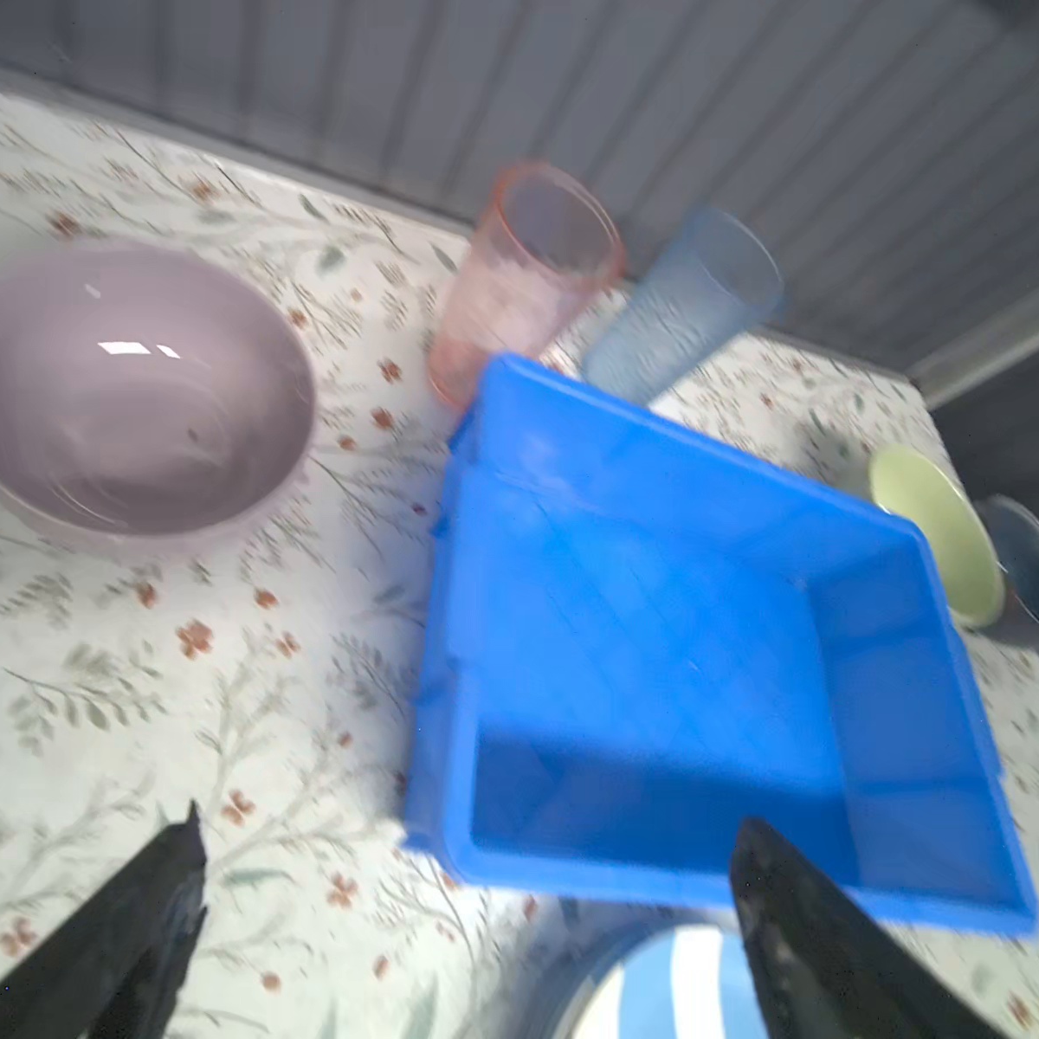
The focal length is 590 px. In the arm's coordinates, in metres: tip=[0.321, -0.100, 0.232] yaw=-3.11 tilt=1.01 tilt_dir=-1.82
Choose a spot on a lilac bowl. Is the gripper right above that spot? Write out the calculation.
Lilac bowl: at (128, 396)
Going straight down, the gripper lands at: (265, 852)
Gap right in the picture ~ -0.106 m
Gap up in the picture ~ 0.214 m
Picture right, in the arm's axes = (cos(yaw), sin(yaw)) = (cos(-3.11), sin(-3.11)) = (-1.000, -0.032)
Picture up, in the arm's axes = (-sin(yaw), cos(yaw)) = (0.032, -1.000)
Move = gap right * picture right + gap up * picture up = -0.106 * (-1.000, -0.032) + 0.214 * (0.032, -1.000) = (0.113, -0.211) m
Goal = tip + move = (0.321, -0.100) + (0.113, -0.211) = (0.434, -0.311) m
Length of the move = sqrt(0.113**2 + (-0.211)**2) = 0.239 m
Lined up (within 0.02 m)? 0.239 >= 0.02, so no
